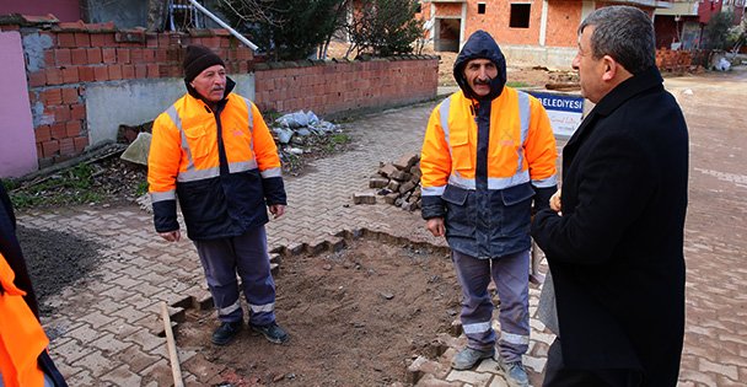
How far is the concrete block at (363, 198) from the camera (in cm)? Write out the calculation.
Edge pixels: (352, 199), (376, 198)
Actual size ≈ 28.8 cm
Size in the image = √((376 − 352)² + (199 − 198)²) = 24 px
Focal length ≈ 600 px
Distance = focal length × actual size ÷ size in the image = 600 × 28.8 ÷ 24 = 720.0 cm
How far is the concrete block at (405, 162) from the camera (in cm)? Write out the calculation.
Edge pixels: (395, 167), (419, 155)
Actual size ≈ 33.7 cm
Size in the image = √((419 − 395)² + (167 − 155)²) = 27 px
Distance = focal length × actual size ÷ size in the image = 600 × 33.7 ÷ 27 = 748.9 cm
